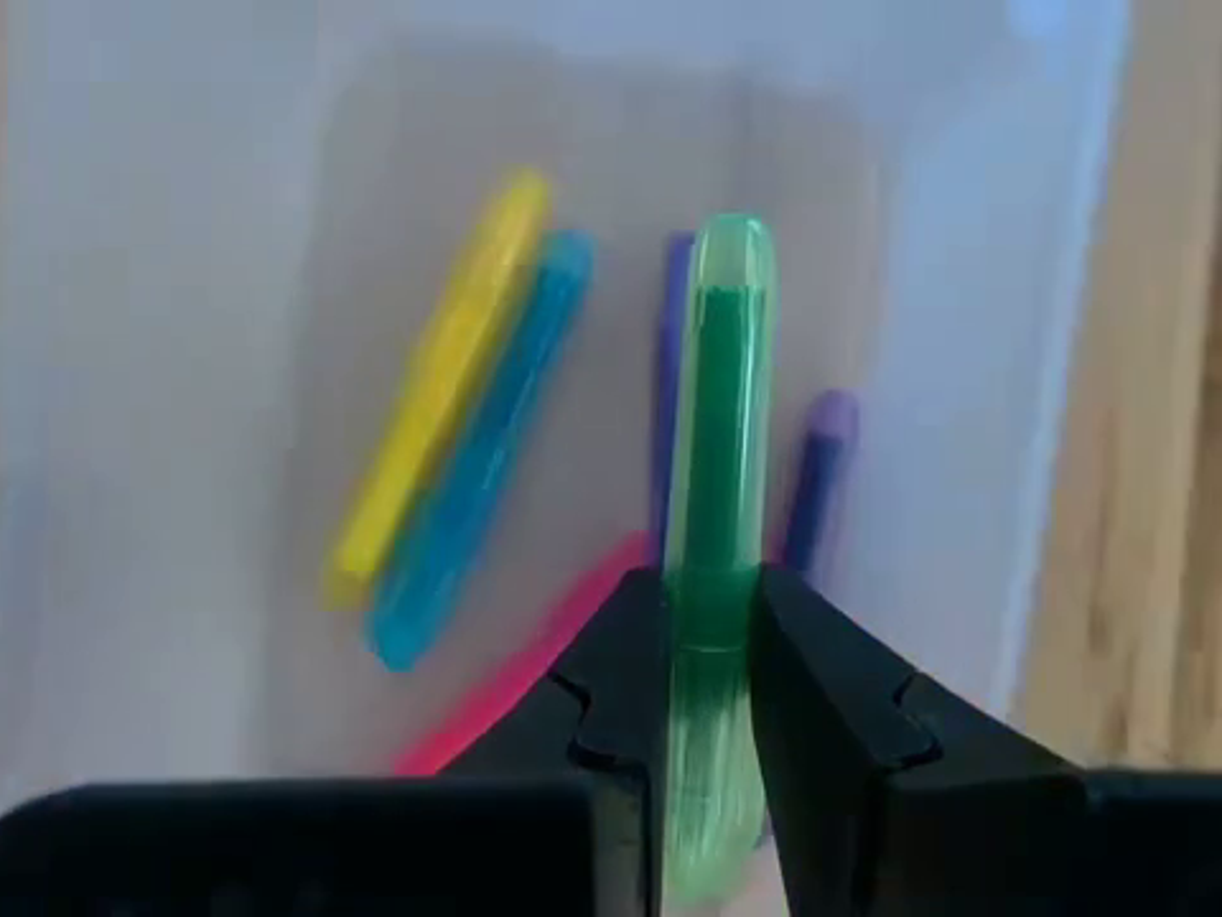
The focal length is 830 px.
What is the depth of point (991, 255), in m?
0.166
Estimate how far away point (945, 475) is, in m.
0.167
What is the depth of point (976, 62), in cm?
16.5
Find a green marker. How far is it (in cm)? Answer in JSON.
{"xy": [716, 475], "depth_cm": 9.7}
